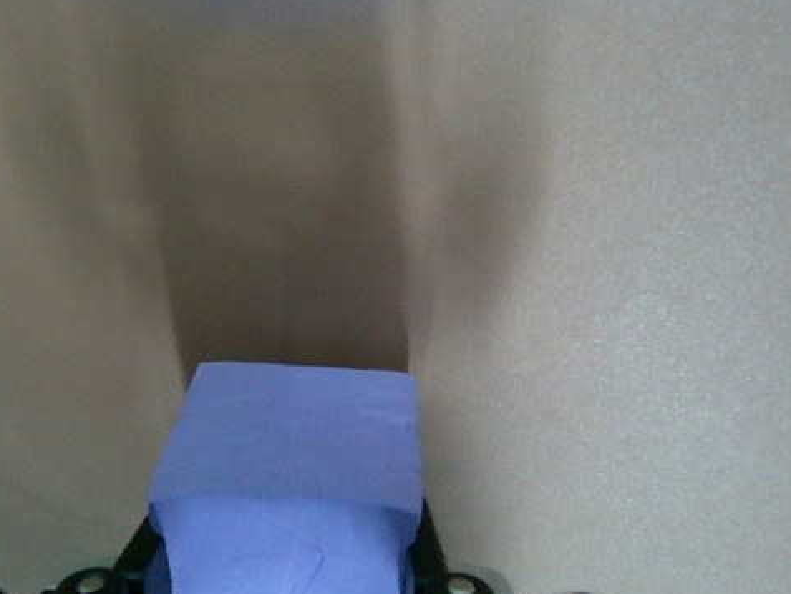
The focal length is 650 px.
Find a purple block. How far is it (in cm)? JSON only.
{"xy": [286, 495], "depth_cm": 13.0}
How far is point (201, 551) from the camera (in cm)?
13.4
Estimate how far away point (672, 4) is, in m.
0.137
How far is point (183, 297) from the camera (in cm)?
19.5
